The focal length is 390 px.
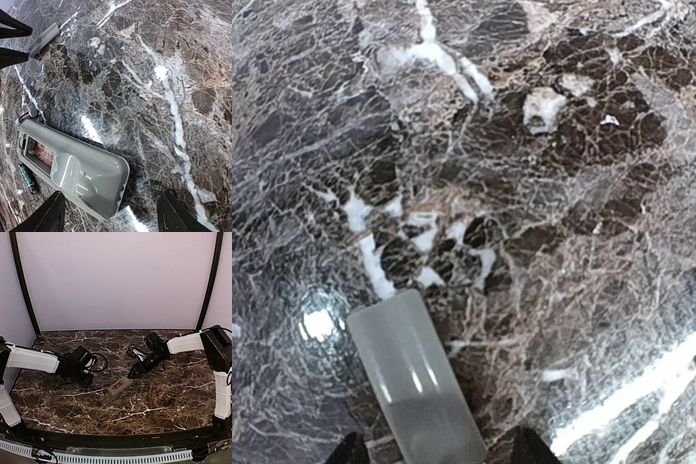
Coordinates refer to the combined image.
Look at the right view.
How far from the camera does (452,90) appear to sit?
0.117 meters

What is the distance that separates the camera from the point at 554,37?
119 mm

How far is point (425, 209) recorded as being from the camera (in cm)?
11.4

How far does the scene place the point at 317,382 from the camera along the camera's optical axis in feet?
0.361

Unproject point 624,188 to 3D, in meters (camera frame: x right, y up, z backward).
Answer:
(0.051, 0.014, -0.115)

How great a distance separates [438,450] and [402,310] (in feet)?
0.141

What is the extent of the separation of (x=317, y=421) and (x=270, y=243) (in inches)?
2.38

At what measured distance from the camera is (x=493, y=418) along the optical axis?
0.109 meters

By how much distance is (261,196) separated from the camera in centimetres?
11.5

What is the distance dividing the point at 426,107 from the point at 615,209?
0.067 metres

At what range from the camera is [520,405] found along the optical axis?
0.109m

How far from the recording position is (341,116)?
0.383 ft

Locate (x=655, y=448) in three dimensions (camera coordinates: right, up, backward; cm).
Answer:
(6.7, -7.3, -10.8)

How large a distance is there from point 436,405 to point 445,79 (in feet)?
0.327
